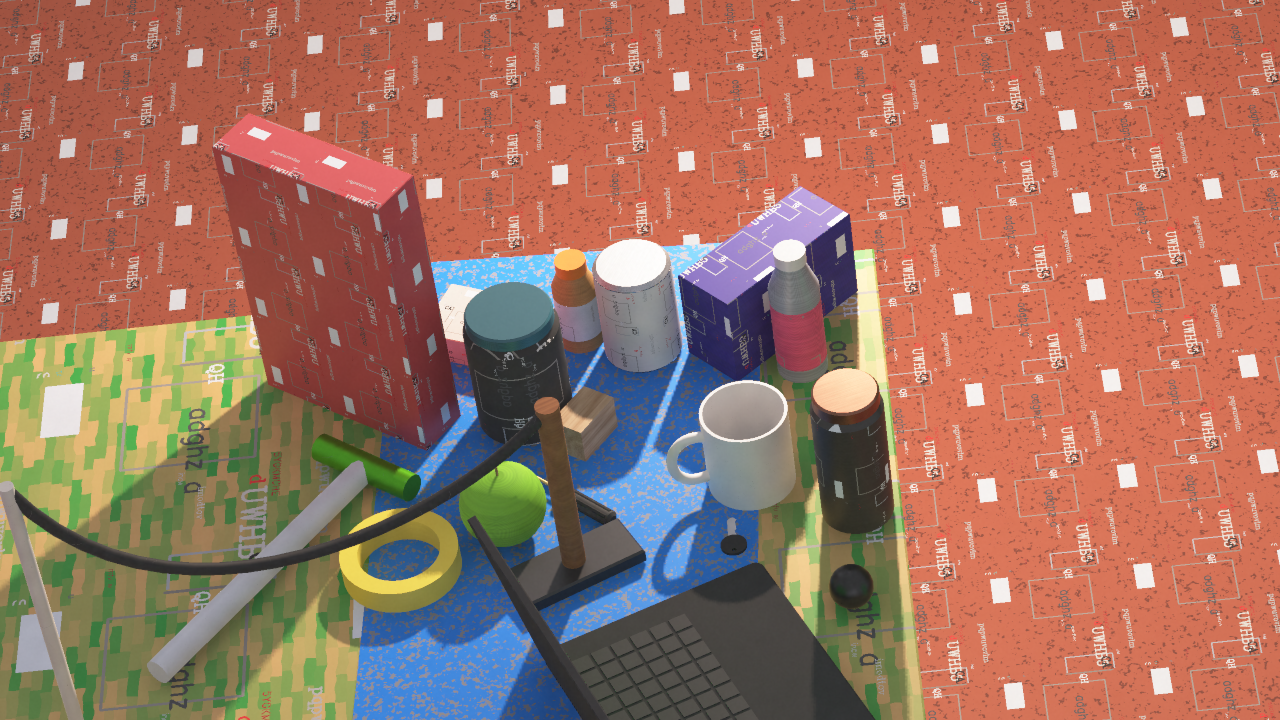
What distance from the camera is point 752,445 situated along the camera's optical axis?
3792mm

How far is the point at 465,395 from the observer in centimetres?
400.3

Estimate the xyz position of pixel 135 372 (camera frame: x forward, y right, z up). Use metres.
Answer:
(4.081, -0.486, -0.012)

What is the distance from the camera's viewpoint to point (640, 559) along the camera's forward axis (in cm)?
380.8

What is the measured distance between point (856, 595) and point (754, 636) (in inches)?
3.80

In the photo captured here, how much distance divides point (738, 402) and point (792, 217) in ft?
0.722

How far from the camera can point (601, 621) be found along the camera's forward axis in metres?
3.766

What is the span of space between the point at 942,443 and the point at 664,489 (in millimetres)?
1077

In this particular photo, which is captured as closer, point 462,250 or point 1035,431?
point 1035,431

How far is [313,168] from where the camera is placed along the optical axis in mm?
3804

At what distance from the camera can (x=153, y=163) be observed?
17.869 feet

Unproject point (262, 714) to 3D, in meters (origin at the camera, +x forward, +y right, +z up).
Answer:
(3.731, -0.332, -0.312)

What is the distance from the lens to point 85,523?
3.935 meters

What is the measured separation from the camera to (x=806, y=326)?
154.22 inches

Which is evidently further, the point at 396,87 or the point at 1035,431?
the point at 396,87

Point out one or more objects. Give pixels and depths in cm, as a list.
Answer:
- key (733, 540): 381.7 cm
- box (746, 272): 393.7 cm

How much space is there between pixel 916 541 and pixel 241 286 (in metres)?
0.972

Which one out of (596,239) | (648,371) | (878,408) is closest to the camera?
(878,408)
